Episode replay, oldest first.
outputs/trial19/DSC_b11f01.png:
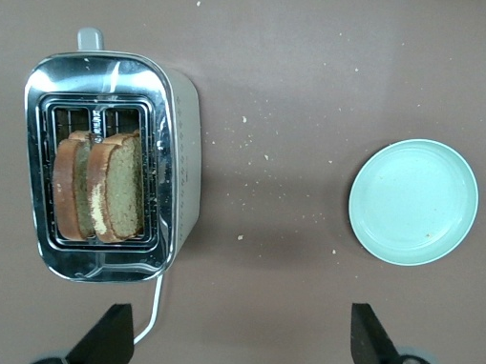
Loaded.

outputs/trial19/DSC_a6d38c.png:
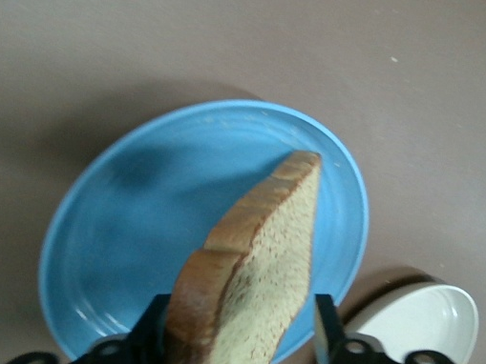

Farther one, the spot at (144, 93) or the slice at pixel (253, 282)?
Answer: The spot at (144, 93).
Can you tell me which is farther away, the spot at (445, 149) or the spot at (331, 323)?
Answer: The spot at (445, 149).
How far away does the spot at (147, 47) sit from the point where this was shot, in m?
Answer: 0.189 meters.
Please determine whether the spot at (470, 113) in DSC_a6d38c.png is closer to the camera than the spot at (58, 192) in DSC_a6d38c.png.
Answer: No.
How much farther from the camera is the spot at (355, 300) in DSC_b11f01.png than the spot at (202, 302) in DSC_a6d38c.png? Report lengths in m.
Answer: 0.488 meters.
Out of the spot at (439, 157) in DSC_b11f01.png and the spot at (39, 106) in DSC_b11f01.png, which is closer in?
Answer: The spot at (39, 106) in DSC_b11f01.png.
